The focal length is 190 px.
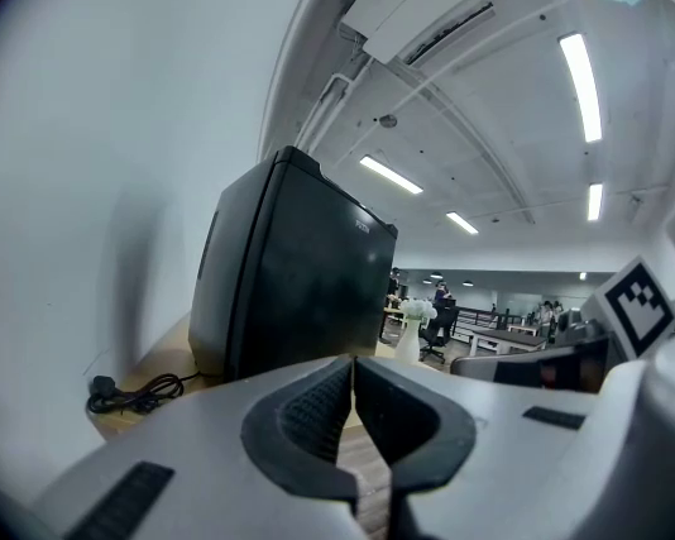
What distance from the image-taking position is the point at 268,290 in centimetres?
27.7

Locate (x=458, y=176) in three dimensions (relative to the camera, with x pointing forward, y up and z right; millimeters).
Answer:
(3249, 1937, 2477)

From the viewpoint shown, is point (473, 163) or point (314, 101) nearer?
point (314, 101)

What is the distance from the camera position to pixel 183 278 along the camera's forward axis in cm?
68.6

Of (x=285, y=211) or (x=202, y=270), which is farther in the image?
(x=202, y=270)

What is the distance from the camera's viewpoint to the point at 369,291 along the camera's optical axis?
0.474 meters

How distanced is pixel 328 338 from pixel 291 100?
3307mm

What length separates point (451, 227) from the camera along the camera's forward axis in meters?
4.847

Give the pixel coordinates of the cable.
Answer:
[138,392]

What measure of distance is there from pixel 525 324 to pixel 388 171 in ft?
18.806

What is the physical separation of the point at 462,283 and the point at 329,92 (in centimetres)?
550.7

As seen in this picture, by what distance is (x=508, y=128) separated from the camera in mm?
1683

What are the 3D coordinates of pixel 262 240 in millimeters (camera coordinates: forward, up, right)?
(265, 41, -108)

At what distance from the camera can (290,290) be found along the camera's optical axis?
30.4 centimetres

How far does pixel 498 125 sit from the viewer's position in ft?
5.642

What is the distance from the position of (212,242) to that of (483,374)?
1.835ft

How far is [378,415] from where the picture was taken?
83mm

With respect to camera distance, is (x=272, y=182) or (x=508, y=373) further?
(x=272, y=182)

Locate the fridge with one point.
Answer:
[288,287]
